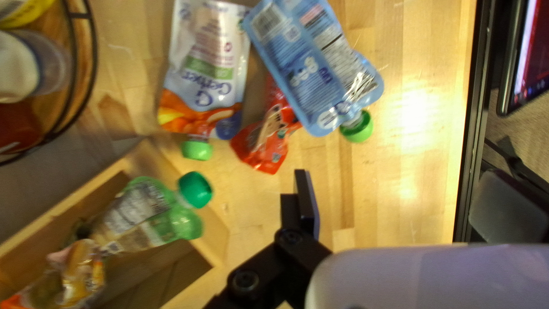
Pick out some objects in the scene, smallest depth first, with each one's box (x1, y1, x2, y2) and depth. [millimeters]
1. white plastic bottle: [0, 29, 72, 103]; 215 mm
2. round wire-rimmed wooden tray: [0, 0, 98, 166]; 228 mm
3. red bottle: [0, 100, 43, 154]; 246 mm
4. blue food pouch: [243, 0, 384, 136]; 264 mm
5. red food pouch: [230, 75, 302, 175]; 278 mm
6. computer monitor: [497, 0, 549, 116]; 309 mm
7. wooden box: [0, 140, 229, 309]; 330 mm

